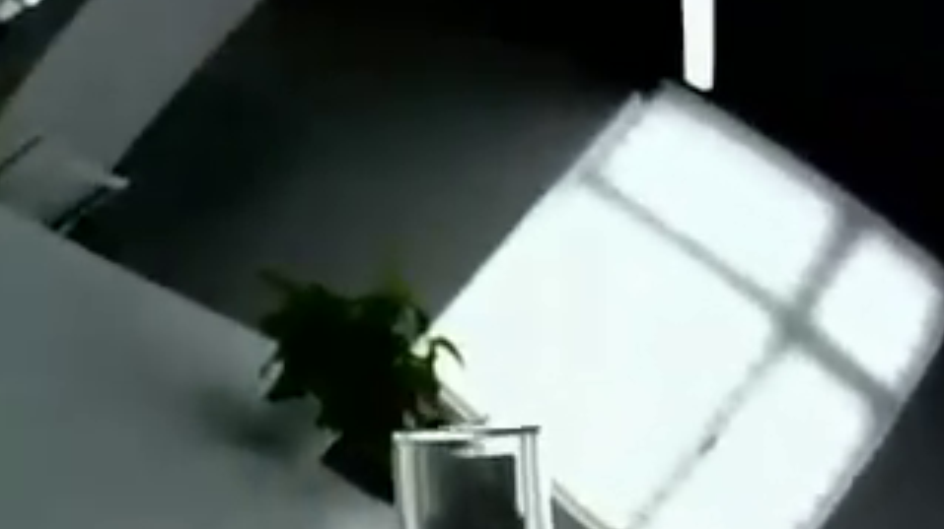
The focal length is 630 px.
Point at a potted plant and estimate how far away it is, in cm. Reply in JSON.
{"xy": [362, 356], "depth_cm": 108.2}
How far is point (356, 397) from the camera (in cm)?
104.1
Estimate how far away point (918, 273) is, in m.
2.003
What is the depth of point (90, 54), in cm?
212.8
